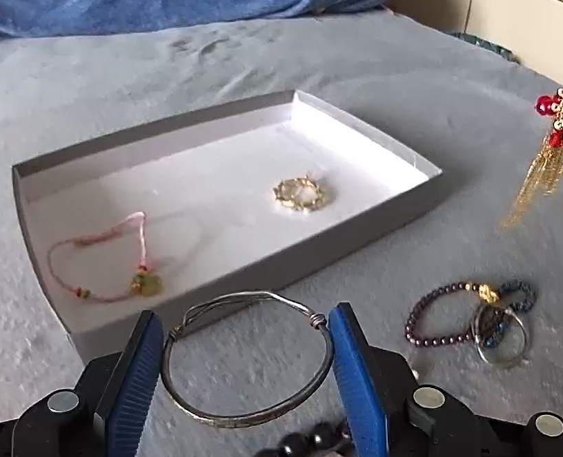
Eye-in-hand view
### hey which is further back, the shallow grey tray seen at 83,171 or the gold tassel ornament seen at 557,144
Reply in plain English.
Checking the shallow grey tray seen at 83,171 against the gold tassel ornament seen at 557,144, the farther from the camera turns out to be the shallow grey tray.

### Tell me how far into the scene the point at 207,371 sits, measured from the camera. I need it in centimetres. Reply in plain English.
Relative to the camera, the point at 207,371 sits at a depth of 21.1 cm.

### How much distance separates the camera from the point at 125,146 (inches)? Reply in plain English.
The z-distance from the camera to the point at 125,146 is 13.4 in.

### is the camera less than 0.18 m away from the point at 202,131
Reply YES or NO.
NO

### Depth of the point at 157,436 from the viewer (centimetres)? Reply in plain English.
In this image, the depth of the point at 157,436 is roughly 17.8 cm.

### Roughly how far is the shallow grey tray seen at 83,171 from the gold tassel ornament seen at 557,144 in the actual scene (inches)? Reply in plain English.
Between the shallow grey tray seen at 83,171 and the gold tassel ornament seen at 557,144, the distance is 13.3 in.

